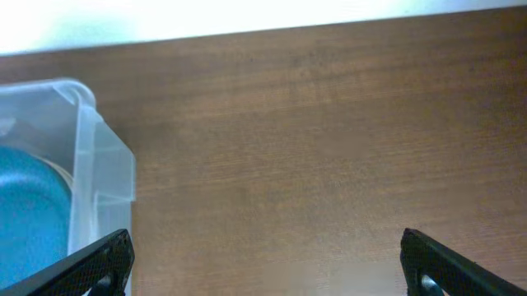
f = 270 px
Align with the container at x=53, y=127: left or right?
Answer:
left
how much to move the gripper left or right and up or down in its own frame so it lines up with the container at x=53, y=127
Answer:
8.3 inches to the left and 0.8 inches down
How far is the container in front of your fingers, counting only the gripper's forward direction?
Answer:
~7.0 inches
